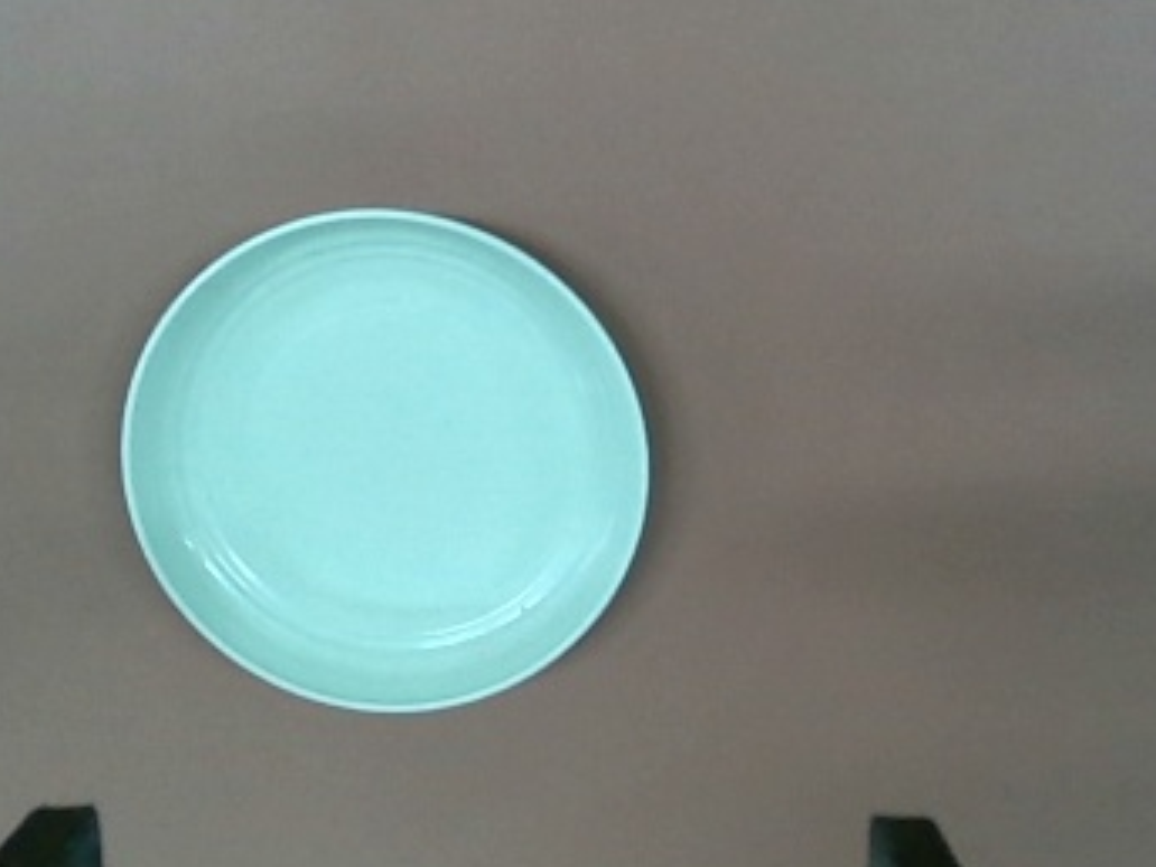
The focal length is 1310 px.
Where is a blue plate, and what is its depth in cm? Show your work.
Location: (384, 448)
Endpoints: (200, 276), (569, 644)
Size in the image = √((569 - 200)² + (644 - 276)²) = 521 px
Actual size ≈ 19.8 cm
Depth = focal length × actual size / size in the image = 1310 × 19.8 / 521 = 49.8 cm
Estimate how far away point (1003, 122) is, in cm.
47.6
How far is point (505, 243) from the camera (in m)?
0.468
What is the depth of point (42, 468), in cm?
52.0
